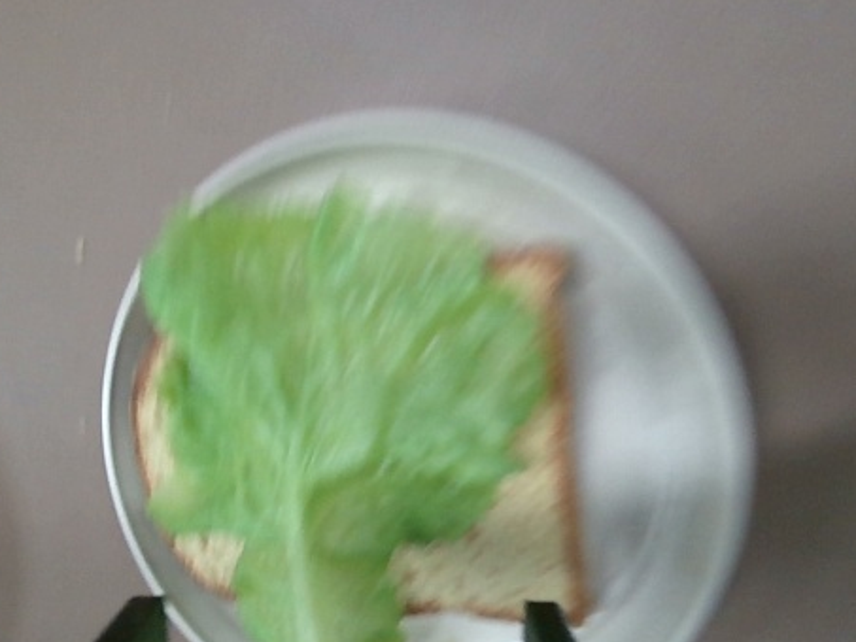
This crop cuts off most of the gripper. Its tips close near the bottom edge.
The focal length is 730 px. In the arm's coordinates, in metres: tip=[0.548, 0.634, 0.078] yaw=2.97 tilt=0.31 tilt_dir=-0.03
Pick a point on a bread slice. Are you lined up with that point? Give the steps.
Bread slice: at (518, 510)
Going straight down, the gripper lands at: (418, 535)
Offset right in the image ~ 0.028 m
Offset up in the image ~ 0.006 m
Image right, in the arm's axes = (cos(yaw), sin(yaw)) = (cos(2.97), sin(2.97)) = (-0.985, 0.171)
Image up, in the arm's axes = (-sin(yaw), cos(yaw)) = (-0.171, -0.985)
Move = offset right * image right + offset up * image up = 0.028 * (-0.985, 0.171) + 0.006 * (-0.171, -0.985) = (-0.029, -0.001) m
New position = tip + move = (0.548, 0.634) + (-0.029, -0.001) = (0.519, 0.633) m
Length of the move = sqrt((-0.029)**2 + (-0.001)**2) = 0.029 m
Lined up (within 0.02 m)? 0.029 >= 0.02, so no
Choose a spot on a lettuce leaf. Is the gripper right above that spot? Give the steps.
Lettuce leaf: at (341, 444)
Going straight down, the gripper lands at: (418, 535)
Offset right in the image ~ -0.014 m
Offset up in the image ~ 0.033 m
Image right, in the arm's axes = (cos(yaw), sin(yaw)) = (cos(2.97), sin(2.97)) = (-0.985, 0.171)
Image up, in the arm's axes = (-sin(yaw), cos(yaw)) = (-0.171, -0.985)
Move = offset right * image right + offset up * image up = -0.014 * (-0.985, 0.171) + 0.033 * (-0.171, -0.985) = (0.008, -0.035) m
New position = tip + move = (0.548, 0.634) + (0.008, -0.035) = (0.556, 0.599) m
Length of the move = sqrt(0.008**2 + (-0.035)**2) = 0.036 m
Lined up (within 0.02 m)? 0.036 >= 0.02, so no
